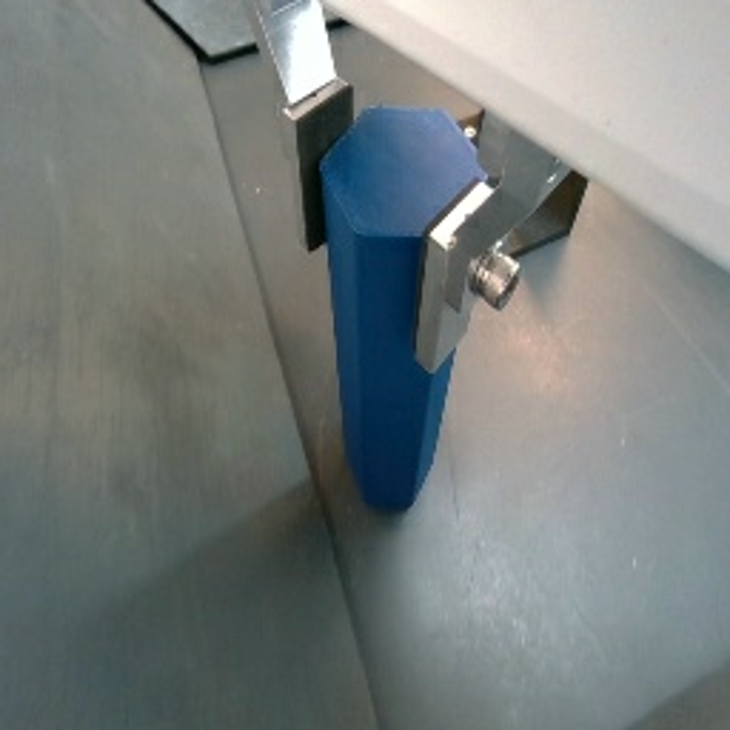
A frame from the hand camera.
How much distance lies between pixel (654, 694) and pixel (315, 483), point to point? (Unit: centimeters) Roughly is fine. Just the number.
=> 18
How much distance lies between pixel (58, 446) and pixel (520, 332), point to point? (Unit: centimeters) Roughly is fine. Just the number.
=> 25
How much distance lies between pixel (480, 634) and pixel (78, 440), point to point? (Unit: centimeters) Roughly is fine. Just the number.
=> 19
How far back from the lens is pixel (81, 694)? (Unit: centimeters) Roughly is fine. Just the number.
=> 13
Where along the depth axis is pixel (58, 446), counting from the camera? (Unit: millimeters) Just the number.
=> 159
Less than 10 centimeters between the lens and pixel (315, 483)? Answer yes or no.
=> No
